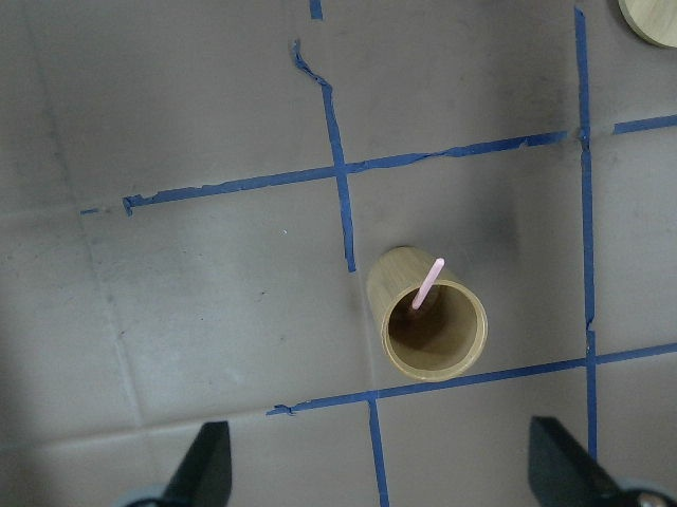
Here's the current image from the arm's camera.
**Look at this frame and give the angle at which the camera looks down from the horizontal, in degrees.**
76

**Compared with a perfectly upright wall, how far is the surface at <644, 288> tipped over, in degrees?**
90

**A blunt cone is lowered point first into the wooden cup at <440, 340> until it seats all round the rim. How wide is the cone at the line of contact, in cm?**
7.4

